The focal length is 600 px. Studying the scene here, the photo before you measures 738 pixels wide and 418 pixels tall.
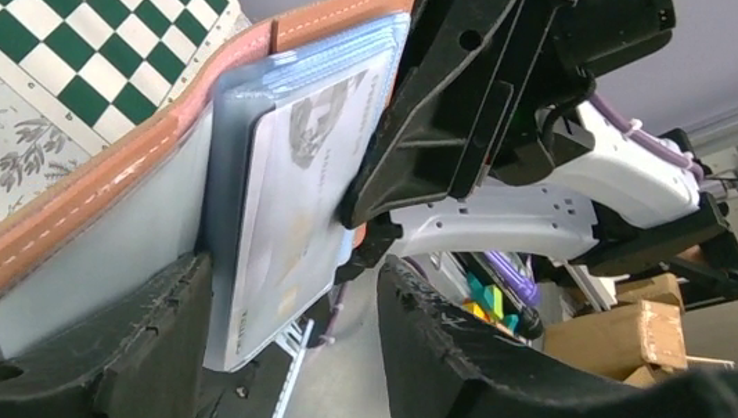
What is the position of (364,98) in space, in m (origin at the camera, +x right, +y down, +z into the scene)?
(-0.002, -0.029, 0.159)

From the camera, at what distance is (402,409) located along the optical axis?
115 millimetres

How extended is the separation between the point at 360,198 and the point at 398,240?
311 millimetres

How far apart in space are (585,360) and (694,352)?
203.1 centimetres

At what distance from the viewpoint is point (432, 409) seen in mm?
90

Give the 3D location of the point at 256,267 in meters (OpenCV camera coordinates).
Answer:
(-0.029, 0.015, 0.152)

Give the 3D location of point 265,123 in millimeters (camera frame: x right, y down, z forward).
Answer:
(-22, -18, 122)

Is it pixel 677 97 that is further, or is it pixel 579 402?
pixel 677 97

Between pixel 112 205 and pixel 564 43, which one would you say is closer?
pixel 112 205

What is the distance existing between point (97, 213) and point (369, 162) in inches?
3.97

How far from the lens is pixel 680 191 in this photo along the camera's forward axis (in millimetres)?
488

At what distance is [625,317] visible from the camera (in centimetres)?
330.8

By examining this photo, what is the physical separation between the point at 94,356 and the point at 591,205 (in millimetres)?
535

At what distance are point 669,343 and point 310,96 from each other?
346.0 cm

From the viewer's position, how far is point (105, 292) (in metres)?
0.106

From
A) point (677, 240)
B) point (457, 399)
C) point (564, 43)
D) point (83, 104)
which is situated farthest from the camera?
point (677, 240)

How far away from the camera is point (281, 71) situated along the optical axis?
12.7 centimetres

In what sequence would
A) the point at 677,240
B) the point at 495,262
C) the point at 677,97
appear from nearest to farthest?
1. the point at 677,240
2. the point at 677,97
3. the point at 495,262

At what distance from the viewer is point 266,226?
0.144 meters

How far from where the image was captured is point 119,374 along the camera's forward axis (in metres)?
0.073

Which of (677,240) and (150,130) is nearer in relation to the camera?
(150,130)

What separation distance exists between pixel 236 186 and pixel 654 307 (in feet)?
11.737

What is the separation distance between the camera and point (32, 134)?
42.4cm
